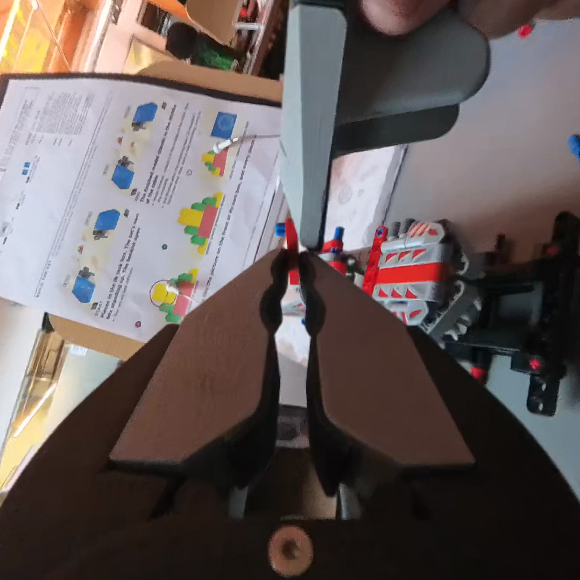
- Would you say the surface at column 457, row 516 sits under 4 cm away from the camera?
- no
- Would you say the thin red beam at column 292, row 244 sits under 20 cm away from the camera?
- yes
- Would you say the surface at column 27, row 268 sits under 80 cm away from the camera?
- yes
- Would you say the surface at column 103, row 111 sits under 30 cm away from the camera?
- no
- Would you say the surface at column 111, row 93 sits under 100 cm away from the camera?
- yes
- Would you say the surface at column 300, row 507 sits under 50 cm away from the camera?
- yes
